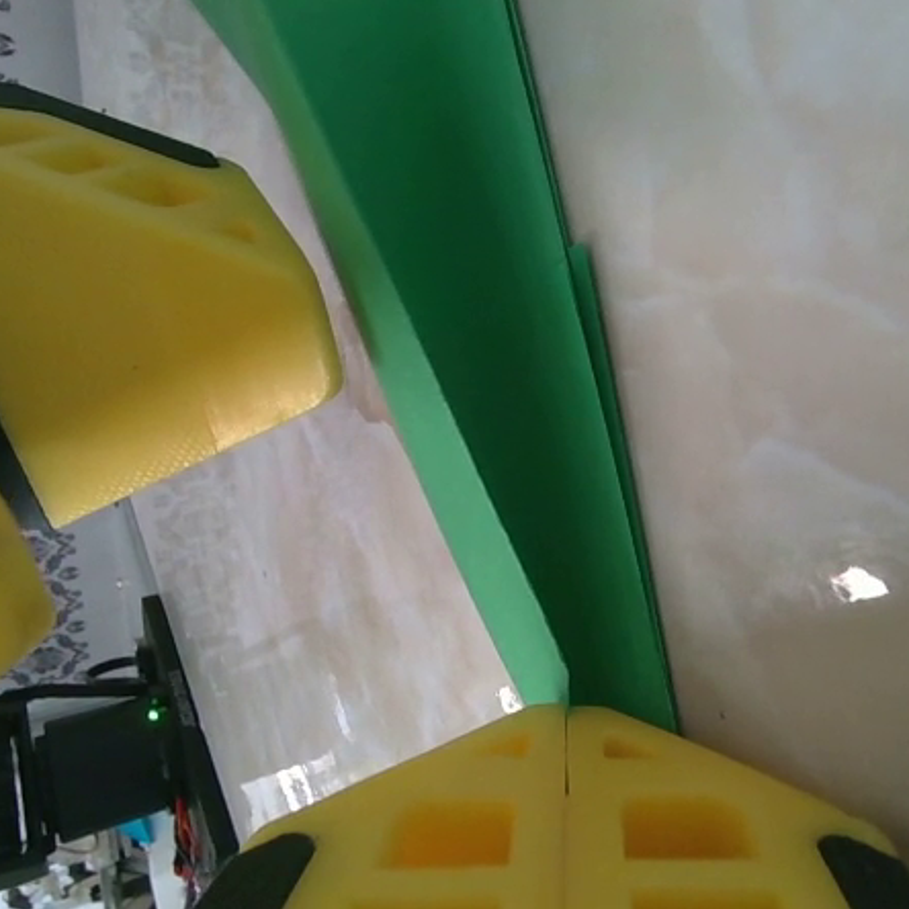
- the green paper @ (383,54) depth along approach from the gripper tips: 4.3 cm.
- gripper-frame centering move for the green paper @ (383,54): Left by 2.3 cm, then up by 7.3 cm.
